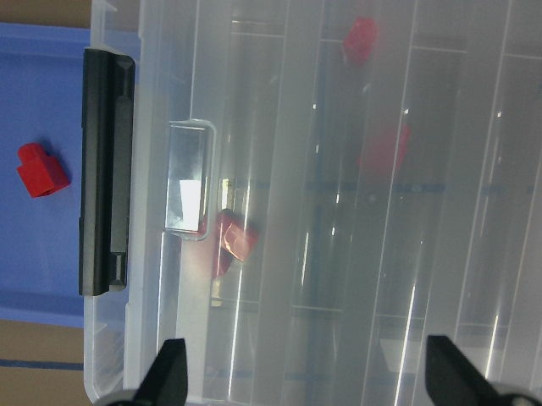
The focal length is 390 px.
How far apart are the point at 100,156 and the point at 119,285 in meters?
0.100

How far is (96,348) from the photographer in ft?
1.002

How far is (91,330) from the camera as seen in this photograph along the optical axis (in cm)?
30.1

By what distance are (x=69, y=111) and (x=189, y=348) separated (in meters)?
0.310

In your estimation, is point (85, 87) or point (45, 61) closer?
point (85, 87)

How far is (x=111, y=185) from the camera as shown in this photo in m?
0.291

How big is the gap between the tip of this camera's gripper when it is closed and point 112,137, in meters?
0.209

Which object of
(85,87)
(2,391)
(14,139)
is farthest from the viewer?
(2,391)

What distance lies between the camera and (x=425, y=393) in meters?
0.468

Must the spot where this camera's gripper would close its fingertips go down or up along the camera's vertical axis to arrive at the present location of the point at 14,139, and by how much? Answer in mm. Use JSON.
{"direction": "up", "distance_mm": 132}

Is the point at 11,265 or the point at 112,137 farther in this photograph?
the point at 11,265

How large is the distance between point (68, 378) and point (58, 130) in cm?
30.9

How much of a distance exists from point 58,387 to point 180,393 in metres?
0.466

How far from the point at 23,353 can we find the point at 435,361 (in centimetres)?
53.0

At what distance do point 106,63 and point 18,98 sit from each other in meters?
0.246

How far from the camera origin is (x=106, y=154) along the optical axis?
0.932ft

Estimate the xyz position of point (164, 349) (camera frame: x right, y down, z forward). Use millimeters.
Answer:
(-37, 49, 133)

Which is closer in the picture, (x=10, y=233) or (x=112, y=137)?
(x=112, y=137)

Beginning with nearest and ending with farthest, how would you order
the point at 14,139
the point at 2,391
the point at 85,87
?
the point at 85,87, the point at 14,139, the point at 2,391

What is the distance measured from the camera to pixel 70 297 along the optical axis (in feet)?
1.562

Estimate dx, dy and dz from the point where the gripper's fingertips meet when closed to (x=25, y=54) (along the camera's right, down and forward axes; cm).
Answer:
(-28.9, -22.5, 27.6)

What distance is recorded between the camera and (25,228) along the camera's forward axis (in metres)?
0.466

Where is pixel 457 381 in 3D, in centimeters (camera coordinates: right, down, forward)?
(5.6, 5.4, 11.9)

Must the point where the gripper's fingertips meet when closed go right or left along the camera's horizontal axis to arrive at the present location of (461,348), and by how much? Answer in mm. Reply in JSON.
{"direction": "right", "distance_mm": 210}

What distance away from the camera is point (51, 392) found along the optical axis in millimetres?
498

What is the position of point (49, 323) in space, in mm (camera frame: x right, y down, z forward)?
(-261, 139, 456)

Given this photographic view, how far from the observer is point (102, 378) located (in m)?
0.319
